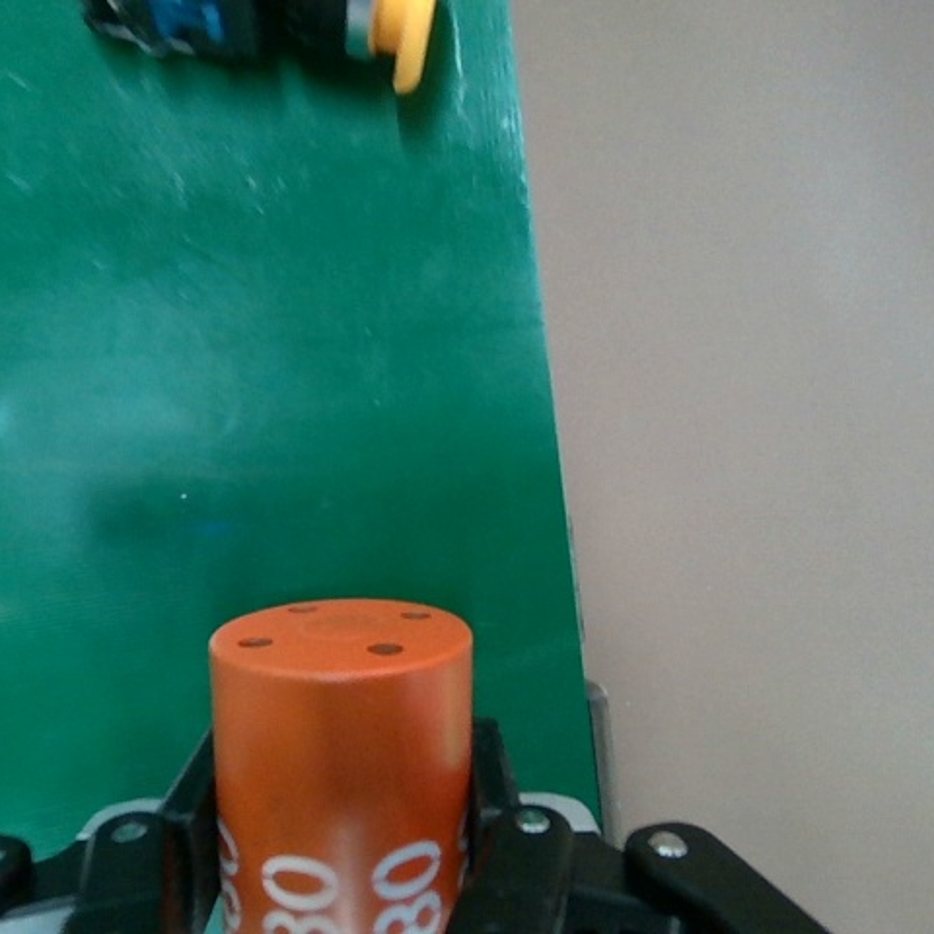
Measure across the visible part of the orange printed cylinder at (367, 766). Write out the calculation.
Physical size ≈ 4.2 cm
Edge pixels: (215, 766), (471, 766)
Apparent size = 471 − 215 = 256 px
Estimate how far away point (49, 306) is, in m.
0.163
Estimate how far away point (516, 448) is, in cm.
18.5
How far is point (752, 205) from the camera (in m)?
0.281
